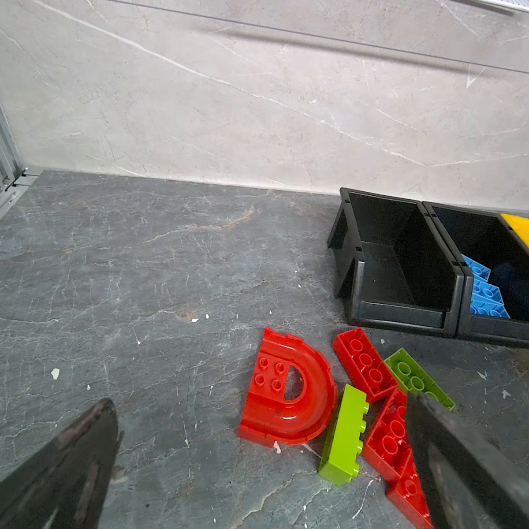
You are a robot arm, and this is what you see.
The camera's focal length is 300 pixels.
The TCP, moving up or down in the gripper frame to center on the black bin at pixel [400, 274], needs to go 5 inches down.
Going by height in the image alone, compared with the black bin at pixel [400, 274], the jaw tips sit lower.
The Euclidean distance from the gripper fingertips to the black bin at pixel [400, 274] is 15 inches.
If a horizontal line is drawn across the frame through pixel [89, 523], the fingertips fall above it.
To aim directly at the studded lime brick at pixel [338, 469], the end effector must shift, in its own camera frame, down.
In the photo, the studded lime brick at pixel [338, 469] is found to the right of the gripper.
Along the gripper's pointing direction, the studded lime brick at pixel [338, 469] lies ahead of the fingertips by 3 inches.
